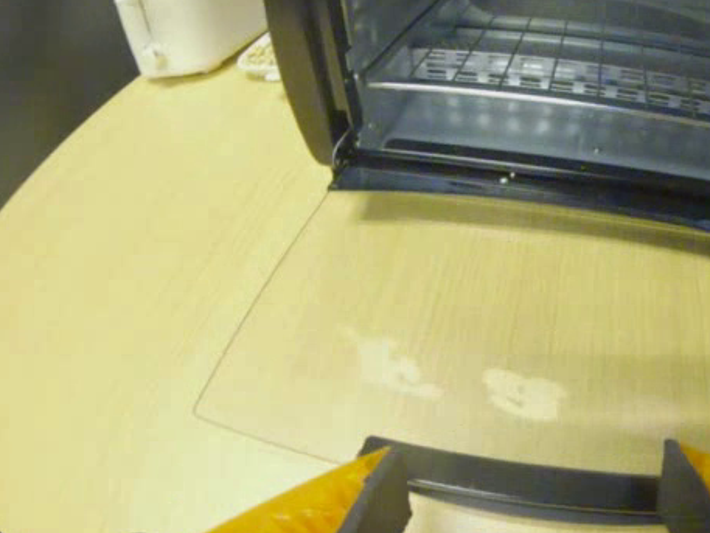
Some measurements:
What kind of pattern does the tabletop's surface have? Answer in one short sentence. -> It has a pale wood-grain pattern.
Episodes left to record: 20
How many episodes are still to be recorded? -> 20 episodes
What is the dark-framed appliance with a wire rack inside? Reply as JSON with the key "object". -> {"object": "toaster oven"}
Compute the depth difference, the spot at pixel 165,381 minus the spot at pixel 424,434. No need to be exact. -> 2 inches
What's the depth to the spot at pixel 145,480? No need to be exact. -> 8 inches
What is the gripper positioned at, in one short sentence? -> It is at the dark bar along the edge of the clear door.
